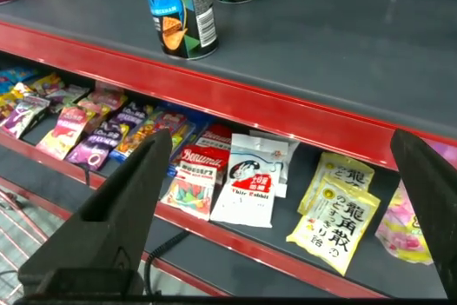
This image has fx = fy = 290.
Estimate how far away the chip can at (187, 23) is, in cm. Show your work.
Physical size ≈ 5.9 cm
Opposite edges: (155, 27), (213, 21)
Apparent size = √((213 − 155)² + (27 − 21)²) = 58 px
Depth = focal length × physical size / apparent size = 290 × 5.9 / 58 = 29.5 cm
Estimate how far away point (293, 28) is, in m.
0.358
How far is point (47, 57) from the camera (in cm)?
38.5
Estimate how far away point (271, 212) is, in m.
0.641
